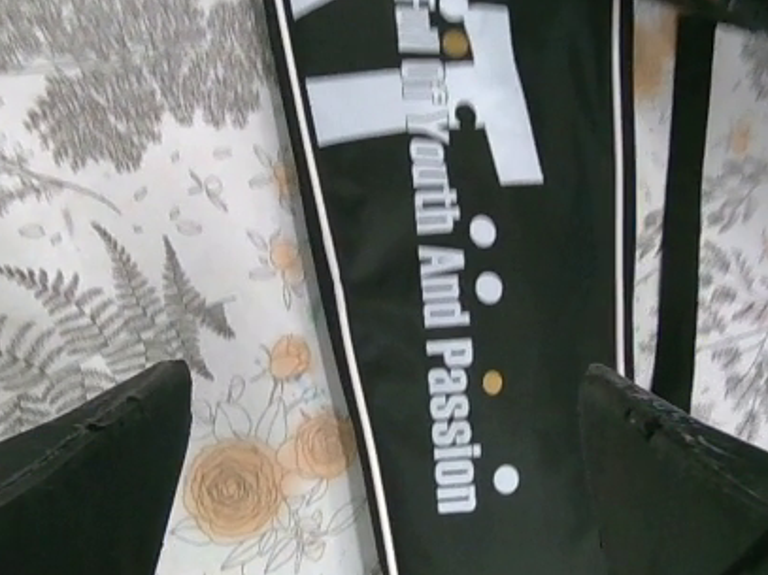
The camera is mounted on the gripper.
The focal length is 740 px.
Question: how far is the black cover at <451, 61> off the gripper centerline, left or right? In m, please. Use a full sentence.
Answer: With respect to the gripper tips, the lateral displacement of the black cover at <451, 61> is 0.028 meters right.

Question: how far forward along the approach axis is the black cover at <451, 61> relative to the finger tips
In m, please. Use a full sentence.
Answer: Along where the gripper points, the separation between its tips and the black cover at <451, 61> is 0.205 meters.

